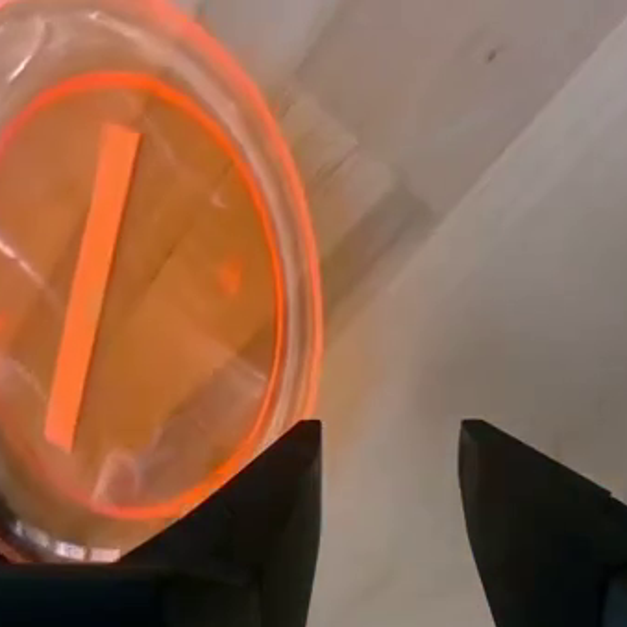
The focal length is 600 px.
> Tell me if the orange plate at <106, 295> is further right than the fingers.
No.
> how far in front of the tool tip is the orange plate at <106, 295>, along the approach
Around 6.5 centimeters forward.
